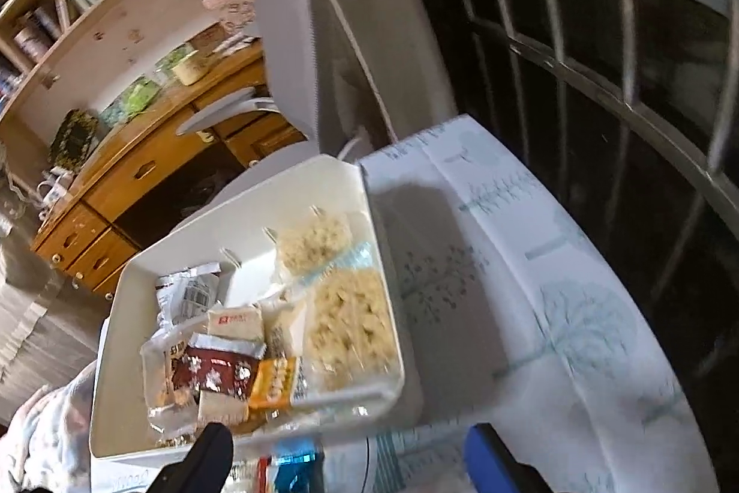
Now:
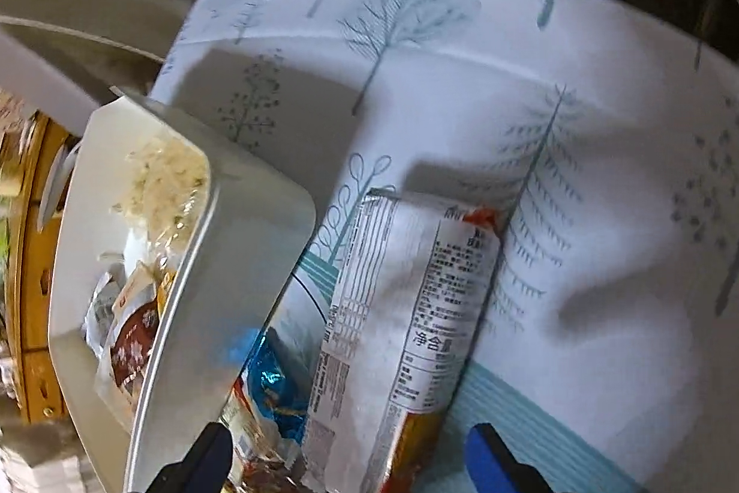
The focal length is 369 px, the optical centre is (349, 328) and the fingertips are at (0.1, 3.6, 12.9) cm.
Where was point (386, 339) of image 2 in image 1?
out of view
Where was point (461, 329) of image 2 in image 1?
out of view
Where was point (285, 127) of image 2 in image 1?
[444, 333]
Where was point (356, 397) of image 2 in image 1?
out of view
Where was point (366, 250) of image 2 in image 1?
[434, 492]
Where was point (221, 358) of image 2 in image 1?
[272, 445]
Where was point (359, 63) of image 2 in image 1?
[526, 340]
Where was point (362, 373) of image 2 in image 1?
out of view
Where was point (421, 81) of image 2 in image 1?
[547, 399]
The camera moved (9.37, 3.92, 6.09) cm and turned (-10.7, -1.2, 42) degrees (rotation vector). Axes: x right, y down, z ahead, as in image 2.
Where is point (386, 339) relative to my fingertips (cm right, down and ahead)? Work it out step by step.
In image 1: out of view, so can't triangulate
Estimated depth ≈ 15.3 cm
Right of the camera = (x - centre x) · depth / focal length = (386 - 349) · 15.3 / 369 = 1.5 cm
Down from the camera = (y - centre y) · depth / focal length = (339 - 328) · 15.3 / 369 = 0.5 cm
From the fingertips = (right, down, depth) - fingertips = (1.5, 0.5, 15.3) - (0.1, 3.6, 12.9) = (1.4, -3.1, 2.4) cm
If I closed now, would that point be between the fingertips? no
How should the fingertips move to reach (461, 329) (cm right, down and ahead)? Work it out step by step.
In image 1: out of view, so can't triangulate
Estimated depth ≈ 15.3 cm
Right of the camera ≈ 4.8 cm
Down from the camera ≈ 0.1 cm
From the fingertips = (right, down, depth) - fingertips = (4.8, 0.1, 15.3) - (0.1, 3.6, 12.9) = (4.7, -3.5, 2.4) cm
If I closed now, would that point be between the fingertips? no
